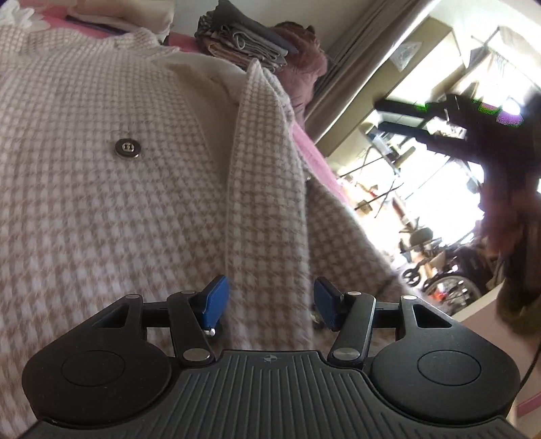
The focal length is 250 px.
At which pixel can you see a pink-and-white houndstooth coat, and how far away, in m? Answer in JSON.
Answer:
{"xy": [101, 203], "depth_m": 0.156}

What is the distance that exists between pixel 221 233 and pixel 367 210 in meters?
2.035

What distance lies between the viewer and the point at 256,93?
31.5cm

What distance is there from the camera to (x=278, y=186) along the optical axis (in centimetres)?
24.6

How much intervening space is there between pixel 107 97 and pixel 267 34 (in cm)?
52.7

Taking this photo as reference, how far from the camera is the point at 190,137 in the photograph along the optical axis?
0.263 m

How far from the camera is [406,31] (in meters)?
1.076

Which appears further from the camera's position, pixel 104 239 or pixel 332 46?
pixel 332 46

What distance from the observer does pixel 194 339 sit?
0.068 metres

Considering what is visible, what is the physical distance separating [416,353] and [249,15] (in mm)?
1703

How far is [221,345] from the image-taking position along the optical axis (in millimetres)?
152

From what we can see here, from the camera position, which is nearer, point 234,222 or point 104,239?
point 104,239

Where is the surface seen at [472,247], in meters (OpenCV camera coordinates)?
(1.266, 0.164, 1.205)

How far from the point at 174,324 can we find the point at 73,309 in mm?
85

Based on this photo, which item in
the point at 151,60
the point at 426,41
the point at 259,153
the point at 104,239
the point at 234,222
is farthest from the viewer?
the point at 426,41

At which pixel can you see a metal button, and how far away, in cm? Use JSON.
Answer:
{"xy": [127, 149], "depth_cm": 20.0}

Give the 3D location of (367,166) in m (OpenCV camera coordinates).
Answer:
(0.840, -0.476, 2.053)

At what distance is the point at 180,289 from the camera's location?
16.5 centimetres

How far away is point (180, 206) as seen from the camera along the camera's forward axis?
0.667 feet
